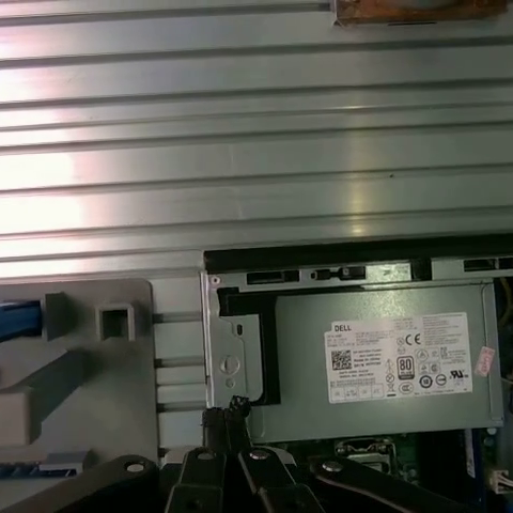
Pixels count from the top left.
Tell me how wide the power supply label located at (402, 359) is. I'd put it at 4.2 centimeters.
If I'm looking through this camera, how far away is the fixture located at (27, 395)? Somewhere near 23.4 centimeters.
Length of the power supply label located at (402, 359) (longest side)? Maybe 7.7 centimeters.
